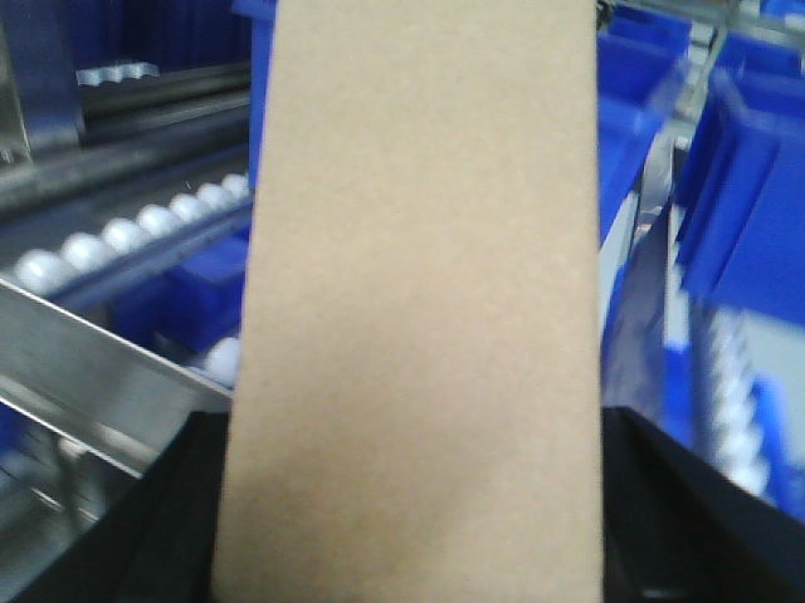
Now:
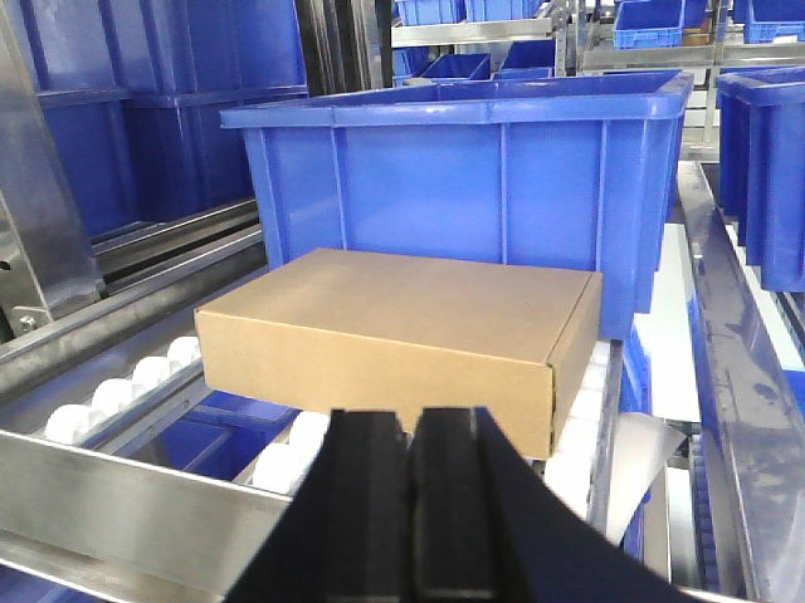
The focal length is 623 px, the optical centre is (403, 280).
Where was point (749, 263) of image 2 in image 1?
[678, 261]
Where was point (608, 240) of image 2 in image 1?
hidden
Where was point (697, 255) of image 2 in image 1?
[636, 240]
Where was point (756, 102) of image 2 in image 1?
[730, 126]
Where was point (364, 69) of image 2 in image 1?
out of view
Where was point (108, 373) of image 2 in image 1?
[78, 222]
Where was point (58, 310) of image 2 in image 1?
[38, 152]
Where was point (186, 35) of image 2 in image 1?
out of view
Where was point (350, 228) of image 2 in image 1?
hidden
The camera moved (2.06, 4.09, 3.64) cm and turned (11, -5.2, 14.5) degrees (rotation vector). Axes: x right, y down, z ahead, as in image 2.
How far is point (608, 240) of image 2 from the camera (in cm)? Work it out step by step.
In image 1: hidden, so can't triangulate
Estimated depth: about 42.8 cm
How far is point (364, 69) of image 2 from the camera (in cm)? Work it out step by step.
In image 1: out of view, so can't triangulate
Estimated depth: about 90.2 cm
